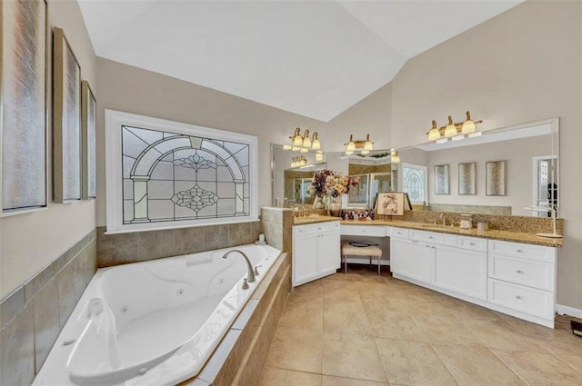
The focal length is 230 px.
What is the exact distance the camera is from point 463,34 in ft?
9.68

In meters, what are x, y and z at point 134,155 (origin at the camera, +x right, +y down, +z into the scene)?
(-1.61, -0.38, 2.34)

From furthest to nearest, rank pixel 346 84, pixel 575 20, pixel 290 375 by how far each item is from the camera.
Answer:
pixel 346 84 → pixel 575 20 → pixel 290 375

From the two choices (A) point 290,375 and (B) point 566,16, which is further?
(B) point 566,16

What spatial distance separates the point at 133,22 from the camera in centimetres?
199

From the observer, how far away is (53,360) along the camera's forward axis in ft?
3.26

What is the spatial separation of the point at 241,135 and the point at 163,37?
124cm

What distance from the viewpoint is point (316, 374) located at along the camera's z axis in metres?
1.61

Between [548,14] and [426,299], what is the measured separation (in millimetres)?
3321

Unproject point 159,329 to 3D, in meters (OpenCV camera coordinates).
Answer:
(-1.11, 1.15, 1.92)

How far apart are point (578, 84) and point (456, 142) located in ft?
3.60

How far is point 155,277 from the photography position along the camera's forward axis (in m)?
2.18

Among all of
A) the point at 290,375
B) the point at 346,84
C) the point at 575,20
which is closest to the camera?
the point at 290,375

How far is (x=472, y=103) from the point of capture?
2920 millimetres

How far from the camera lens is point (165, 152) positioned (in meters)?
2.50

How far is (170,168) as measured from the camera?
2531 millimetres

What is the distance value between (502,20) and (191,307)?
4.66 metres

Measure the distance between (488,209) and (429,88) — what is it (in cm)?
184

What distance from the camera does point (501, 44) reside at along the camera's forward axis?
2.66 m

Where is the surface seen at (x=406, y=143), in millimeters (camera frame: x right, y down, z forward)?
(1811, -788, 3584)

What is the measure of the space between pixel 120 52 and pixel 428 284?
4318 millimetres

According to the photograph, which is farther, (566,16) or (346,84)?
(346,84)
